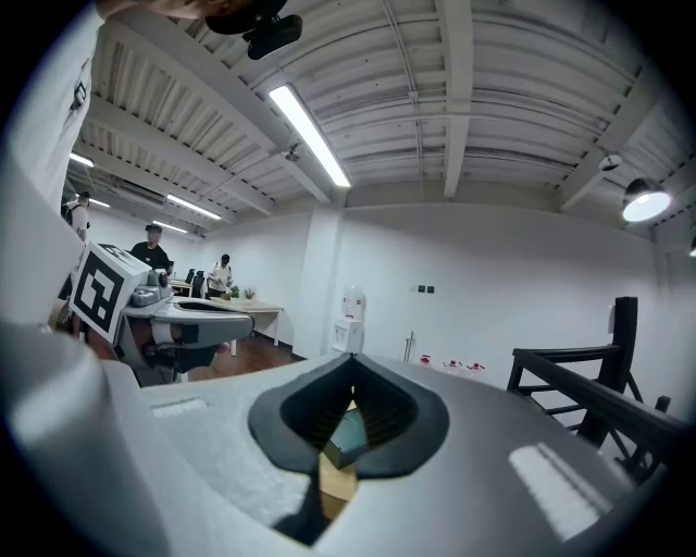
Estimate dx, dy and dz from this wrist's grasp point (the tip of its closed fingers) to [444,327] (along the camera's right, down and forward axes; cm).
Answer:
(108.4, 58.2, 166.3)

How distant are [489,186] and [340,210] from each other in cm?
217.5

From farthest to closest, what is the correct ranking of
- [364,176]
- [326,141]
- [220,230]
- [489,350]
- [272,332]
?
[220,230] > [272,332] > [364,176] > [489,350] > [326,141]

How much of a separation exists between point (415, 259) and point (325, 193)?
1591mm

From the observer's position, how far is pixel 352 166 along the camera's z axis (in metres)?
2.00

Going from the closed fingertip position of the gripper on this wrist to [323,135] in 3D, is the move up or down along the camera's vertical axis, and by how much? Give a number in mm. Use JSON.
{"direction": "up", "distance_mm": 1115}

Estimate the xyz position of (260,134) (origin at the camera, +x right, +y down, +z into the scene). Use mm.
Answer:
(-931, -1395, 1180)

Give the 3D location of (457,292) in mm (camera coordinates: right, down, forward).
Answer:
(1238, 203, 1775)

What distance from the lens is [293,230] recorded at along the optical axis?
2.81m

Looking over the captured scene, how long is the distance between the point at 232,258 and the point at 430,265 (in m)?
4.30

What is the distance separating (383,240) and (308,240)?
1.14m

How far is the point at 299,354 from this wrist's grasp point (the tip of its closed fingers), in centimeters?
252.4

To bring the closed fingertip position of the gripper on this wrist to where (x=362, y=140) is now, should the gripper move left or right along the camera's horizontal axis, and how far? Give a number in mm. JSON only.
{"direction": "right", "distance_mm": 98}

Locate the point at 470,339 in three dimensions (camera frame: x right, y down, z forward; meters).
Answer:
(1.372, 0.768, 1.626)

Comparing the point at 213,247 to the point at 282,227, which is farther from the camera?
the point at 213,247

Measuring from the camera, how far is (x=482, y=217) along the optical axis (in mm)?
1732

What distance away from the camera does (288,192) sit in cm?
273.8

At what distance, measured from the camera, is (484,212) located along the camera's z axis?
1724 mm

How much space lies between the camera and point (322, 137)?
101.8cm

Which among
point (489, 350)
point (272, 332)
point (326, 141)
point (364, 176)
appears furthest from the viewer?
point (272, 332)

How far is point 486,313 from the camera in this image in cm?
159.8

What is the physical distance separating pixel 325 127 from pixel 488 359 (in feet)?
10.55

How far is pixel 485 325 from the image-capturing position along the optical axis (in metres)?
1.58

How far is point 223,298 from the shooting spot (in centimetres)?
229.3

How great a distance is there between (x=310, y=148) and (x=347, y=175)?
447 millimetres

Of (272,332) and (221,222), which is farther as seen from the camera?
(221,222)
